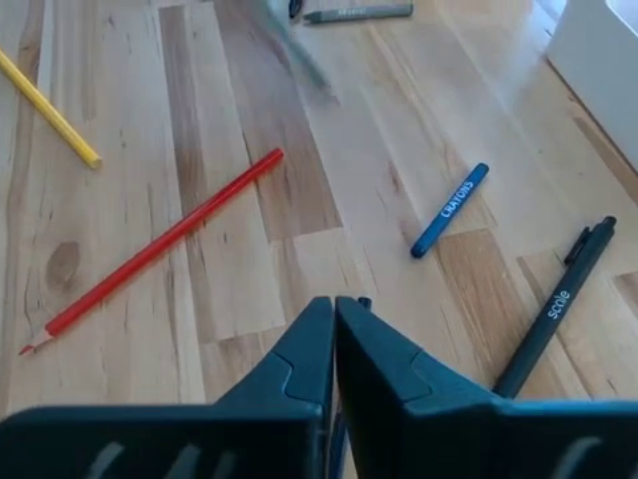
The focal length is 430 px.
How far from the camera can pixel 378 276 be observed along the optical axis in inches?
9.10

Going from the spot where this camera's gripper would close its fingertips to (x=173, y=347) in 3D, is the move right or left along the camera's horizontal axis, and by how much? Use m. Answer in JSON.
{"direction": "left", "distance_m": 0.075}

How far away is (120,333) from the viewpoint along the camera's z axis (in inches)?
8.07

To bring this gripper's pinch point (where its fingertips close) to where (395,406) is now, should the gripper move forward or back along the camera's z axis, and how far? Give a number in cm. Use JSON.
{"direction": "back", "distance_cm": 4.9}

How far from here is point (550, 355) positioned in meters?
0.216

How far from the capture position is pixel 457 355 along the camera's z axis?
8.36 inches

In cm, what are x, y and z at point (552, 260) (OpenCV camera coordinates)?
(12.8, 1.1, 24.4)

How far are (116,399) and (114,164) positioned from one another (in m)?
0.140

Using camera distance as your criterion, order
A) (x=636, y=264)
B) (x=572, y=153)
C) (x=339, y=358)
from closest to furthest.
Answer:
(x=339, y=358)
(x=636, y=264)
(x=572, y=153)

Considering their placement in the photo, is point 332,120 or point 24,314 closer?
point 24,314

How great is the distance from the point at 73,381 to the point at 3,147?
16.1 centimetres

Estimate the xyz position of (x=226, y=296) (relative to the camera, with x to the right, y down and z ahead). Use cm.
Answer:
(-4.8, 2.9, 21.9)

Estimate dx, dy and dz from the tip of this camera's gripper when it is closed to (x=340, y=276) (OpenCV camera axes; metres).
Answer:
(0.006, 0.000, 0.120)

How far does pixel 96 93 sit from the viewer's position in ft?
0.933

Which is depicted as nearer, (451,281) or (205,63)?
(451,281)

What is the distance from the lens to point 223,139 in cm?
27.2

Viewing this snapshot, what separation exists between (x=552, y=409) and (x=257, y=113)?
10.74 inches

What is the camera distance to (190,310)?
0.701 feet

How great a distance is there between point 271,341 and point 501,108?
0.223m

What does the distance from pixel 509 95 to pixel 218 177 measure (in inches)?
8.31

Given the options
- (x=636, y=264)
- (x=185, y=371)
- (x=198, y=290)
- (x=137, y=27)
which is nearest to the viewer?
(x=185, y=371)

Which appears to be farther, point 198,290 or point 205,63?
point 205,63

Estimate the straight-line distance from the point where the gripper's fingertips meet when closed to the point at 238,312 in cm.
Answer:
11.6

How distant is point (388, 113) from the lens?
292 millimetres

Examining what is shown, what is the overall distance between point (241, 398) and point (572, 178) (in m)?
0.279

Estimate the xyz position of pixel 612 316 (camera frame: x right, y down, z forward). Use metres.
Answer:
(0.151, 0.040, 0.229)

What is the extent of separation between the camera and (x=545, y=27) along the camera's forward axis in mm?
352
